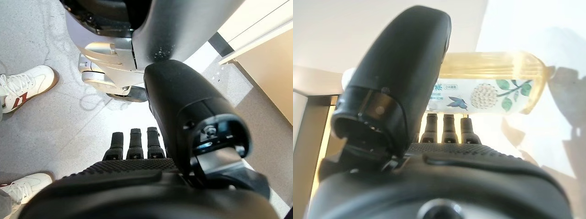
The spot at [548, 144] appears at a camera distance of 4.0 inches.
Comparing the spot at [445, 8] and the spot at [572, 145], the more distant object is the spot at [445, 8].
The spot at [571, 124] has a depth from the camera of 3.3 inches.
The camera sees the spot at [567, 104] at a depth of 3.4 inches.
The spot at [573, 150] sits 3.2 inches from the camera.
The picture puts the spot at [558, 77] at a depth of 3.7 inches.
